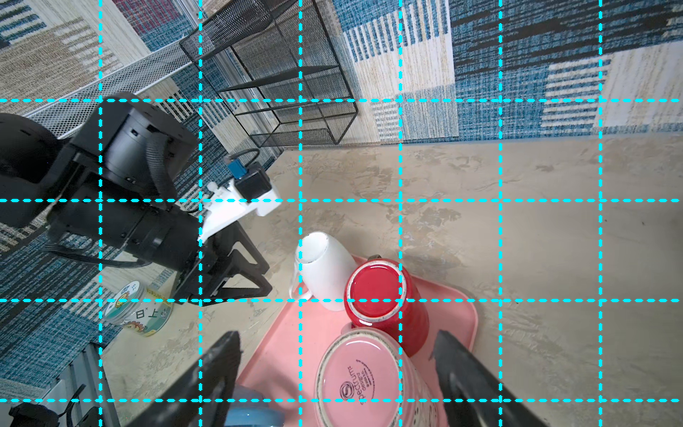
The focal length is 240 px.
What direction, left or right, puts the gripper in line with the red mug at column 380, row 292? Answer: right
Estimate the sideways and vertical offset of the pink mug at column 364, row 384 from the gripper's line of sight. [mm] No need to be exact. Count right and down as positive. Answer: 23, 114
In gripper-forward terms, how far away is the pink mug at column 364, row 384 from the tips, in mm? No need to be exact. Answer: 50
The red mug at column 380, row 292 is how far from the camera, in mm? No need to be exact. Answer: 267
